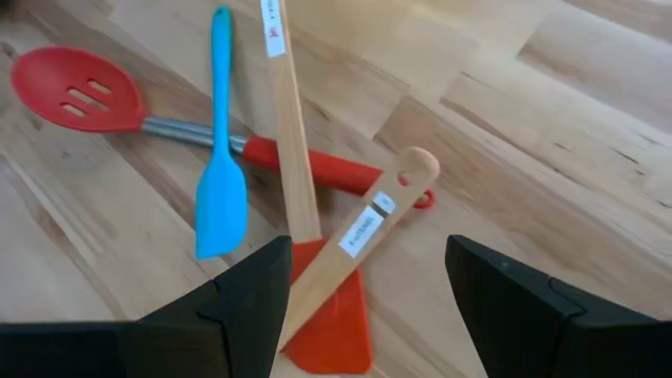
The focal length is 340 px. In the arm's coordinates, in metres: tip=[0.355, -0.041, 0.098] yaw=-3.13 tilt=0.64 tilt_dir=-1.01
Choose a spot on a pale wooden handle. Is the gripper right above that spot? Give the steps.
Pale wooden handle: at (334, 264)
Where the gripper would land: (425, 247)
Error right in the picture ≈ -0.047 m
Error up in the picture ≈ -0.009 m
Picture right, in the arm's axes = (cos(yaw), sin(yaw)) = (cos(-3.13), sin(-3.13)) = (-1.000, -0.012)
Picture up, in the arm's axes = (-sin(yaw), cos(yaw)) = (0.012, -1.000)
Move = error right · picture right + error up · picture up = -0.047 · (-1.000, -0.012) + (-0.009) · (0.012, -1.000) = (0.047, 0.010) m
New position = tip + move = (0.355, -0.041) + (0.047, 0.010) = (0.402, -0.031) m
Distance to move = √(0.047² + 0.010²) = 0.048 m
Lined up (within 0.02 m)? 0.048 ≥ 0.02, so no
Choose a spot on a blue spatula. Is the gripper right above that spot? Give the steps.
Blue spatula: at (223, 192)
Where the gripper would land: (425, 247)
Error right in the picture ≈ -0.120 m
Error up in the picture ≈ 0.034 m
Picture right, in the arm's axes = (cos(yaw), sin(yaw)) = (cos(-3.13), sin(-3.13)) = (-1.000, -0.012)
Picture up, in the arm's axes = (-sin(yaw), cos(yaw)) = (0.012, -1.000)
Move = error right · picture right + error up · picture up = -0.120 · (-1.000, -0.012) + 0.034 · (0.012, -1.000) = (0.120, -0.033) m
New position = tip + move = (0.355, -0.041) + (0.120, -0.033) = (0.475, -0.074) m
Distance to move = √(0.120² + (-0.033)²) = 0.124 m
Lined up (within 0.02 m)? 0.124 ≥ 0.02, so no
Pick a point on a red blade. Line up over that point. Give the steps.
Red blade: at (55, 69)
Where the gripper would land: (425, 247)
Error right in the picture ≈ -0.286 m
Error up in the picture ≈ 0.145 m
Picture right, in the arm's axes = (cos(yaw), sin(yaw)) = (cos(-3.13), sin(-3.13)) = (-1.000, -0.012)
Picture up, in the arm's axes = (-sin(yaw), cos(yaw)) = (0.012, -1.000)
Move = error right · picture right + error up · picture up = -0.286 · (-1.000, -0.012) + 0.145 · (0.012, -1.000) = (0.288, -0.142) m
New position = tip + move = (0.355, -0.041) + (0.288, -0.142) = (0.643, -0.183) m
Distance to move = √(0.288² + (-0.142)²) = 0.321 m
Already lined up (within 0.02 m)? 0.321 ≥ 0.02, so no
